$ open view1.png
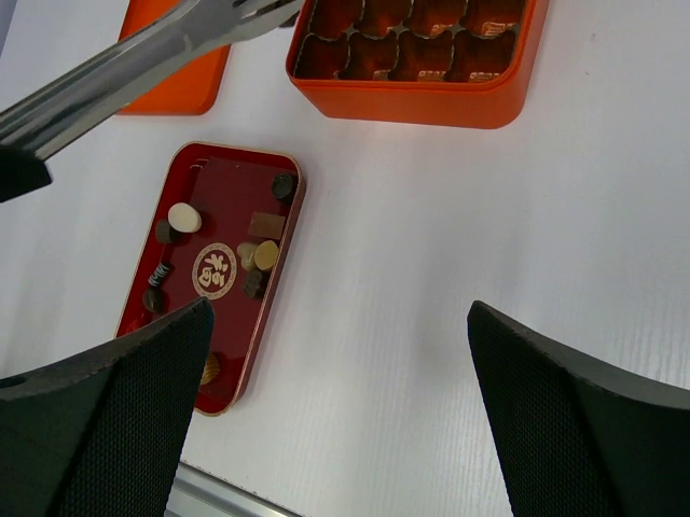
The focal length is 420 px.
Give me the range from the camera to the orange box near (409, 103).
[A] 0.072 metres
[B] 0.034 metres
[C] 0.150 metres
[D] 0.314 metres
[D] 0.314 metres
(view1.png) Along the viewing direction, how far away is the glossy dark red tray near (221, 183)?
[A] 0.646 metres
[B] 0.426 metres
[B] 0.426 metres
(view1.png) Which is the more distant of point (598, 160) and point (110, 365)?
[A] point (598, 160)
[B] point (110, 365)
[A] point (598, 160)
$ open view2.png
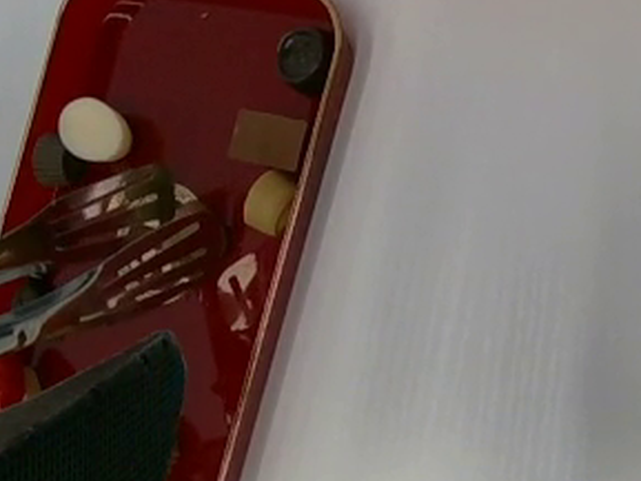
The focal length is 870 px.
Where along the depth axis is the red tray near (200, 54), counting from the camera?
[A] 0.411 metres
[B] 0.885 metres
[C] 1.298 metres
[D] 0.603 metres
[A] 0.411 metres
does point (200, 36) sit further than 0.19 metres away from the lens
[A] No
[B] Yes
[B] Yes
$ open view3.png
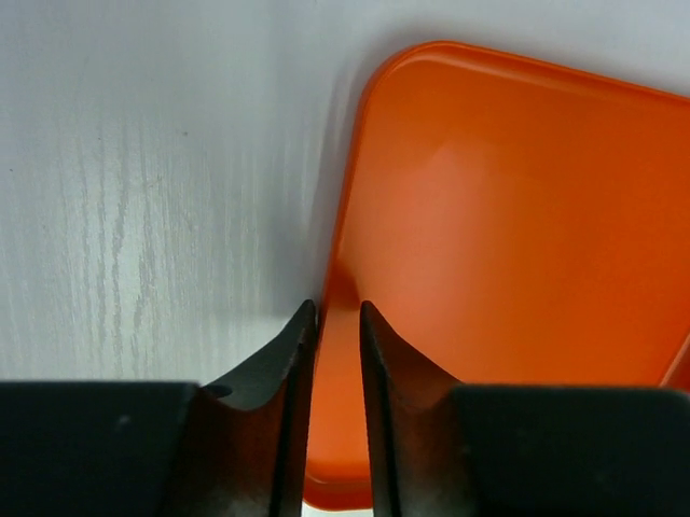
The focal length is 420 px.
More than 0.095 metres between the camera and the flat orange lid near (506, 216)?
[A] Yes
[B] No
[A] Yes
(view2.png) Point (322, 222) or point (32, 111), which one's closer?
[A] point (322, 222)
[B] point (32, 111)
[A] point (322, 222)
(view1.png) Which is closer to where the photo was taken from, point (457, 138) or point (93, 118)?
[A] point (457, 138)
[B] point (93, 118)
[B] point (93, 118)
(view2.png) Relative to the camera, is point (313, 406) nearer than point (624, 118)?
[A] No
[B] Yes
[A] No
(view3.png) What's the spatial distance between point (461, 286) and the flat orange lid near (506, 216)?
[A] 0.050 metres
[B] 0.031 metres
[B] 0.031 metres
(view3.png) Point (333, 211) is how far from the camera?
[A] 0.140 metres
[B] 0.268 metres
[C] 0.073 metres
[A] 0.140 metres
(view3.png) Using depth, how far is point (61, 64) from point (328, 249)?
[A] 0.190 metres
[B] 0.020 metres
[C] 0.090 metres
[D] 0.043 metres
[C] 0.090 metres
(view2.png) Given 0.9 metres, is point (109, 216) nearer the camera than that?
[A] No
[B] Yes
[B] Yes
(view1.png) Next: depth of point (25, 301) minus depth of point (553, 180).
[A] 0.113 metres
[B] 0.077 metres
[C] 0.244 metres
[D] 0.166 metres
[C] 0.244 metres
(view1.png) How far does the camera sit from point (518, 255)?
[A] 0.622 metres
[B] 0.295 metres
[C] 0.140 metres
[B] 0.295 metres
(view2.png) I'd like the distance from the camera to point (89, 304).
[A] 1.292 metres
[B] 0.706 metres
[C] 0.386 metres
[C] 0.386 metres
